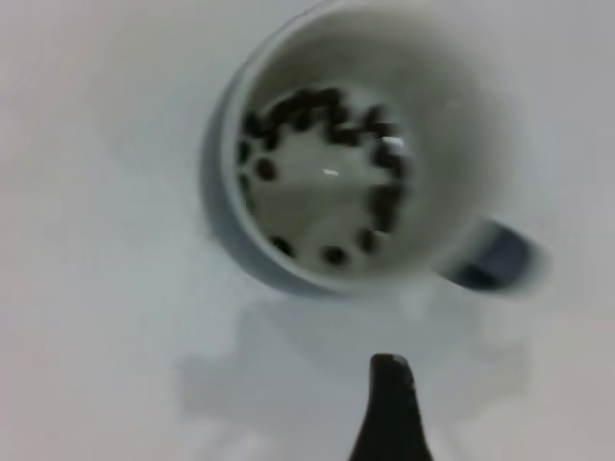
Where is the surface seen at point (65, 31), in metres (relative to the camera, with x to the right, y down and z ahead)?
(-0.092, -0.080, 0.230)

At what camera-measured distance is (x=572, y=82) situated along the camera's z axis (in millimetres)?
264

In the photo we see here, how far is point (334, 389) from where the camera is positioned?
26.0 centimetres

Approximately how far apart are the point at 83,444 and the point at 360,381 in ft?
0.395

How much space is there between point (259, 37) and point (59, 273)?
0.126 metres

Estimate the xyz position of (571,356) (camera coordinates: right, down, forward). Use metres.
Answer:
(0.125, 0.057, 0.275)

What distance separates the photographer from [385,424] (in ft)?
0.313

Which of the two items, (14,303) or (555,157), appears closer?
(14,303)

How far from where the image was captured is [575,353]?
0.275 meters

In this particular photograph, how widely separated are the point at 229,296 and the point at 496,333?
0.123 metres

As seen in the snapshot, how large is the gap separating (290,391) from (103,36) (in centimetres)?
16.6

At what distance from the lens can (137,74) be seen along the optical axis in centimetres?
23.6

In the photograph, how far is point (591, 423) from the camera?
0.916 ft

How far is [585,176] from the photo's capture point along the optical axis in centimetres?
26.9

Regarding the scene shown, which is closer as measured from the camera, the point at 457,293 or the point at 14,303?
the point at 14,303

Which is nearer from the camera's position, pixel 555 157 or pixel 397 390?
pixel 397 390

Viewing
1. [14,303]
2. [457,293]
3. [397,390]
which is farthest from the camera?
[457,293]

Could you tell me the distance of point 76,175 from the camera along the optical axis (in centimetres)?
23.6

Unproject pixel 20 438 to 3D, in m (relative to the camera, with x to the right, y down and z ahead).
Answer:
(-0.116, 0.084, 0.243)

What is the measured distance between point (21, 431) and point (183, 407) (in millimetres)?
65

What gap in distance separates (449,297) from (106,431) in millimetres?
159

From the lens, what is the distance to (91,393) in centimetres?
24.5

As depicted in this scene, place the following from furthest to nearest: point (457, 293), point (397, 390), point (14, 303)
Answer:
point (457, 293), point (14, 303), point (397, 390)
